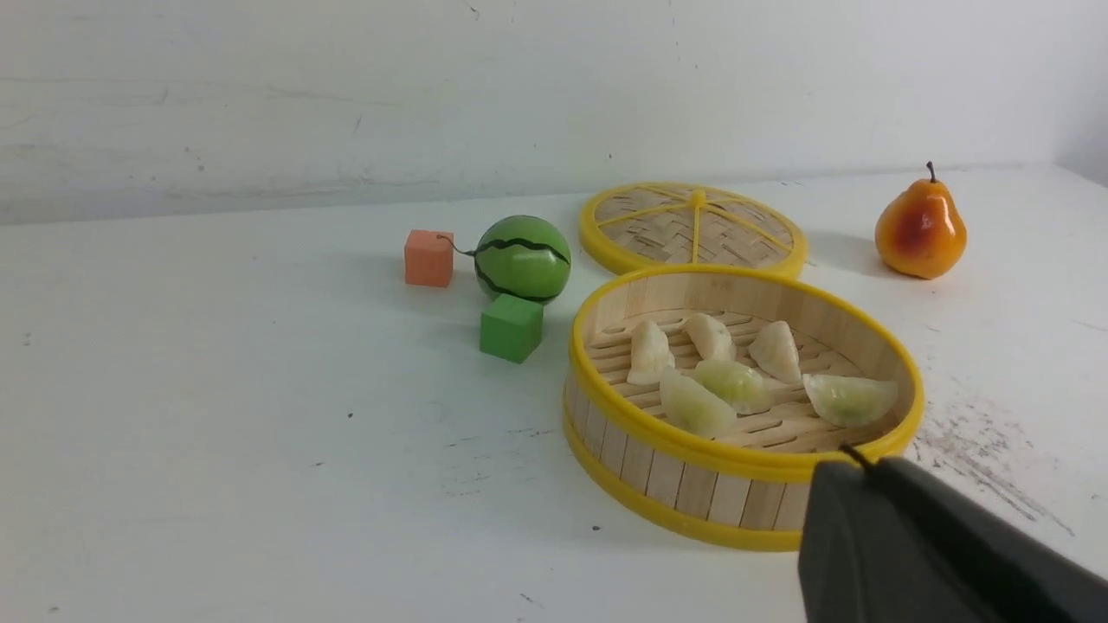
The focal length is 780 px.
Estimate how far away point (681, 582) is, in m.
0.42
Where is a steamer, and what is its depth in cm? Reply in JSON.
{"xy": [692, 485], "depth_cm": 43.3}
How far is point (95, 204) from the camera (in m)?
0.73
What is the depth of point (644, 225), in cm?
73.9
